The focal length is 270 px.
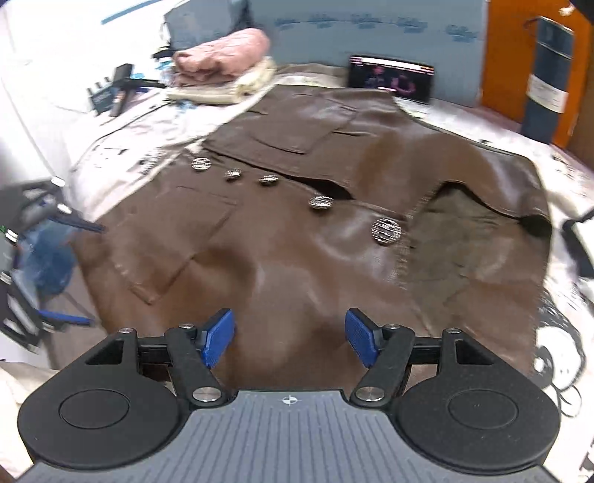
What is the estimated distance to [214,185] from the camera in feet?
0.968

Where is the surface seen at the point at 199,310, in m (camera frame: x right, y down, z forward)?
(-0.064, 0.045, 0.192)

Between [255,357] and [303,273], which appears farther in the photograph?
[303,273]

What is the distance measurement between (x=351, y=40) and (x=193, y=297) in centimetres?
51.8

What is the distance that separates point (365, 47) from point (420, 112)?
0.576 ft

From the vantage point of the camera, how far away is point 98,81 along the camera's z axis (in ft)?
4.833

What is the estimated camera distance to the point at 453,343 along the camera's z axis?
7.4 cm

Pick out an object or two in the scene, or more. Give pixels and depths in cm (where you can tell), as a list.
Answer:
- lit screen (389, 78): 41.2 cm
- orange cabinet (508, 55)
- pale printed bedsheet (122, 149): 45.5 cm
- dark cylinder (546, 82)
- brown leather-look jacket (297, 230): 22.9 cm

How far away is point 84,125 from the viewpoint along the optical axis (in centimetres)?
78.4

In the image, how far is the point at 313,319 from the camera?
0.591 ft

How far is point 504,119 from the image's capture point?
1.141 ft

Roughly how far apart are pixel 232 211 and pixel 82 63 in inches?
87.82

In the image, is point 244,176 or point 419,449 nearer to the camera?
point 419,449

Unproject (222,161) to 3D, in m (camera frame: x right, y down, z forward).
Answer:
(-0.081, -0.109, 0.332)

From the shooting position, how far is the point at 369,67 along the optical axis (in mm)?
424

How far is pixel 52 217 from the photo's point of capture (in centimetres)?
18.3

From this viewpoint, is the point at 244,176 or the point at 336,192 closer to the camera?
the point at 336,192

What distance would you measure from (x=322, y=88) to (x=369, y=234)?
0.312m
